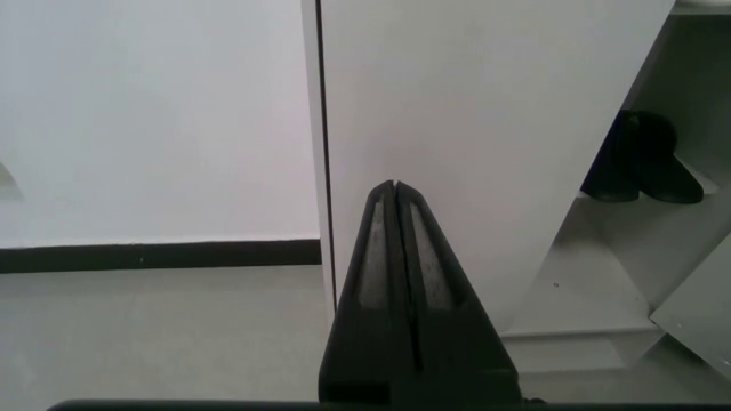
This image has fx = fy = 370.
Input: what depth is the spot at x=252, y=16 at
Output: The distance between the lens and the spot at x=252, y=16 is 0.446 metres.
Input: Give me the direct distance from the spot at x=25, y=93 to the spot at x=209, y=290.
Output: The spot at x=25, y=93 and the spot at x=209, y=290 sit about 0.395 metres from each other.
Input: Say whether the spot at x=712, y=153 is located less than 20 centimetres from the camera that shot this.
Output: No
